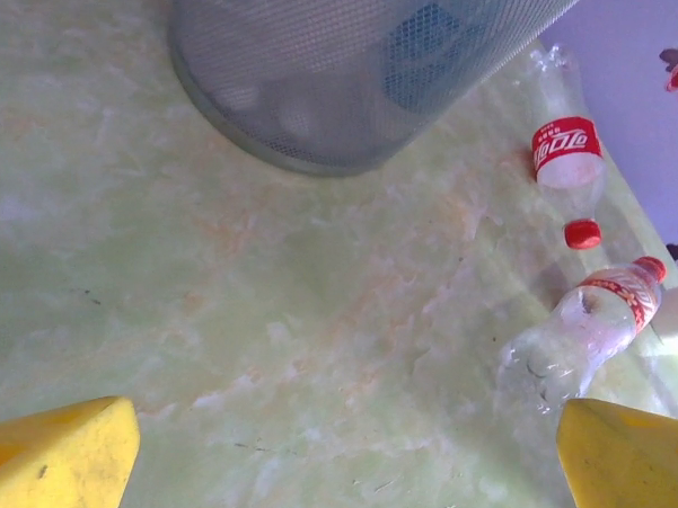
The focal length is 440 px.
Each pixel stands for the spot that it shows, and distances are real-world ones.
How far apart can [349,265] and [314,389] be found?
9.3cm

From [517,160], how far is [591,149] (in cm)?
7.1

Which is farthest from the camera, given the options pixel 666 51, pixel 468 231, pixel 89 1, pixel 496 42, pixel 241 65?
pixel 666 51

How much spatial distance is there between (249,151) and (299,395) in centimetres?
17.4

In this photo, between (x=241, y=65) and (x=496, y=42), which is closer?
(x=496, y=42)

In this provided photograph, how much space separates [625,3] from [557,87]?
0.20 m

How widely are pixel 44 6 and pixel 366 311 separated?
0.30 m

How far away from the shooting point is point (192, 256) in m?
0.28

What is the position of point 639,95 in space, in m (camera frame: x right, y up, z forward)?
(0.390, 0.207, 0.568)

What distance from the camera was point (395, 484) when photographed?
11.06 inches

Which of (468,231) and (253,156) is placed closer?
(253,156)

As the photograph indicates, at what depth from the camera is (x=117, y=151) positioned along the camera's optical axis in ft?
0.91

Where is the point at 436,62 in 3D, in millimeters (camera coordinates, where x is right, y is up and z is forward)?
(53, 105, 242)

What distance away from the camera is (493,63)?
0.829ft

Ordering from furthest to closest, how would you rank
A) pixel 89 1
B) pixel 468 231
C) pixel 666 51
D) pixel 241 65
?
pixel 666 51
pixel 468 231
pixel 89 1
pixel 241 65

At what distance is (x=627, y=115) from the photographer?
1.911 ft

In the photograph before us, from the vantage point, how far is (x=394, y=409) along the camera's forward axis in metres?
0.30

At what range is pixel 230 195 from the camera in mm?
303

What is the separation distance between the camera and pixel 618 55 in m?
0.57

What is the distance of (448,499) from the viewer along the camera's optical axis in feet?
0.96

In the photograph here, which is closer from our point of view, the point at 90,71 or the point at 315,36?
the point at 315,36

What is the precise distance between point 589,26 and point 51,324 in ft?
2.29

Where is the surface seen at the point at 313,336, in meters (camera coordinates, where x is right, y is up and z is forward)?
(-0.017, -0.054, 0.292)
